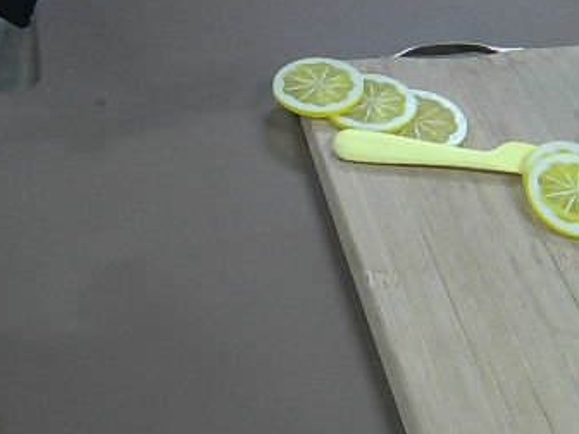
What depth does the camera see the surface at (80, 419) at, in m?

0.37 m

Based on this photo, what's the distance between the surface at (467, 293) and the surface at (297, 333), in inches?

4 in

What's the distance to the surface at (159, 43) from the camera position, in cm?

57 cm

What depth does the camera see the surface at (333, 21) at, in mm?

610 mm

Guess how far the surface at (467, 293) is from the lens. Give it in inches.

17 in

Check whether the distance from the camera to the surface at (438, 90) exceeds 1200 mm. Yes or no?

No

